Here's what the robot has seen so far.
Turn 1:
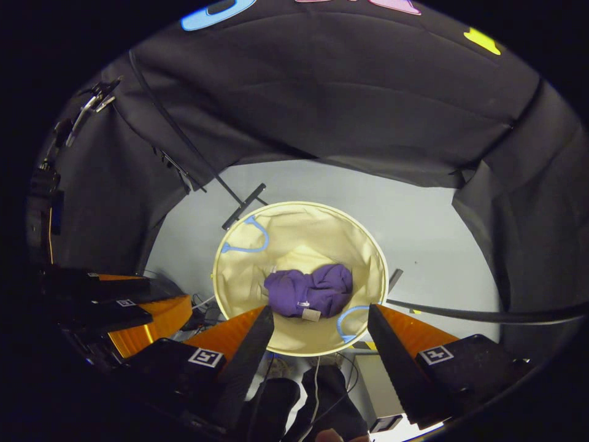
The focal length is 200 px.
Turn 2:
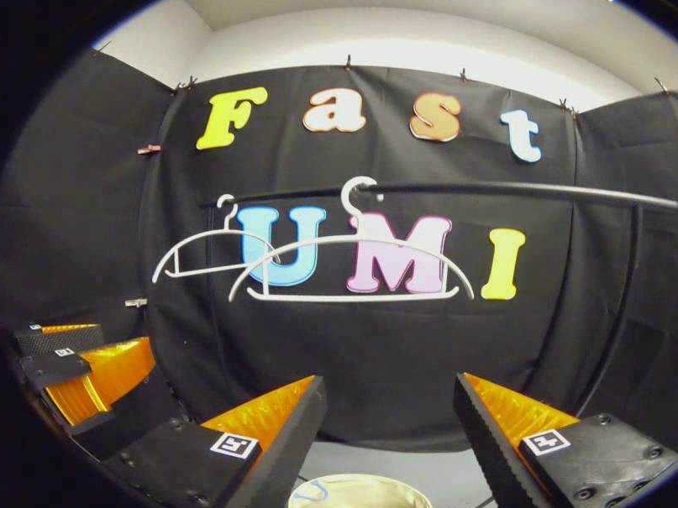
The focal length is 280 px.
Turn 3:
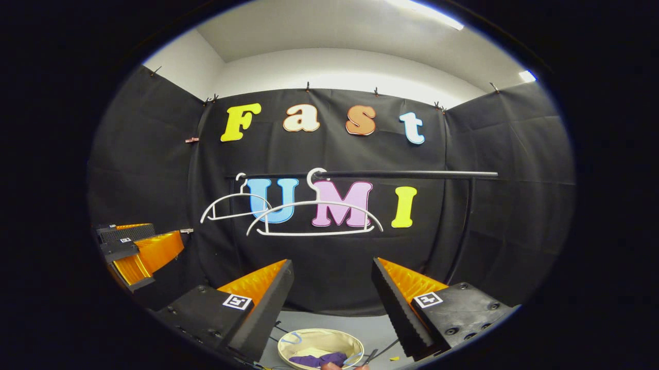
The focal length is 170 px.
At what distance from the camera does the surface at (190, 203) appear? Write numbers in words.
thirty-one inches
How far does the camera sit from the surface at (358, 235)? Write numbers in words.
thirty-seven inches
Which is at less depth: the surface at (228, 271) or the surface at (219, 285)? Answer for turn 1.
the surface at (219, 285)
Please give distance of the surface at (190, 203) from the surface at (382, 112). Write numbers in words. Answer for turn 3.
fifty-six inches
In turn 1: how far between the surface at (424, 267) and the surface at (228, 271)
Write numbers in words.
thirty inches
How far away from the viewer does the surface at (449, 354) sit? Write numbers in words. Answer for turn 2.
thirty-five inches
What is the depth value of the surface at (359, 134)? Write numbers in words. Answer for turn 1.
twenty-seven inches
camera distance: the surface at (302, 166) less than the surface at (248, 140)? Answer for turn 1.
no
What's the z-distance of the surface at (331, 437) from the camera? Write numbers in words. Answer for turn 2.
thirty-nine inches
